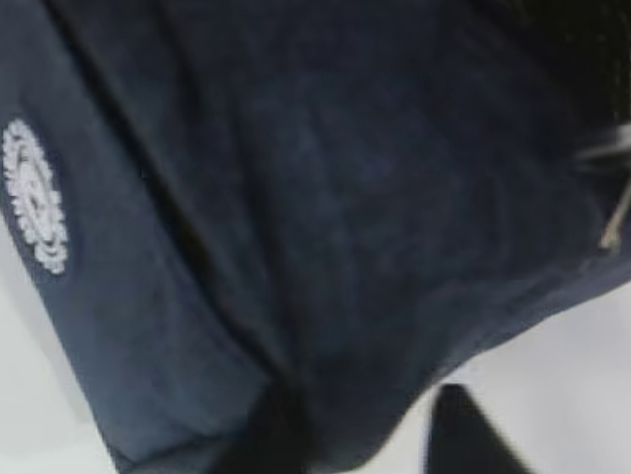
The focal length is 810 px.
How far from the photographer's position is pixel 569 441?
276 millimetres

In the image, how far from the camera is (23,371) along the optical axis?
0.801 ft

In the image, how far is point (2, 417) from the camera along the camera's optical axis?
0.241 m

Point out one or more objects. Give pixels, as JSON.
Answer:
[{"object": "bag", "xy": [320, 144]}]

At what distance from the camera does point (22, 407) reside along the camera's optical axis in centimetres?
24.2

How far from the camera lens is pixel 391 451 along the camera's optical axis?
0.849ft

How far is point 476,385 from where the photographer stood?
0.272 meters

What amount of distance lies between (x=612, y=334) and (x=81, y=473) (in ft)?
0.599

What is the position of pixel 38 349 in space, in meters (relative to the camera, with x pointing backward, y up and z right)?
(-0.246, -0.033, -0.082)

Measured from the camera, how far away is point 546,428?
0.902 ft

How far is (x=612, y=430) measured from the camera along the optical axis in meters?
0.280

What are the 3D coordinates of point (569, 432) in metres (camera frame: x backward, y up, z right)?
(-0.276, -0.067, 0.087)
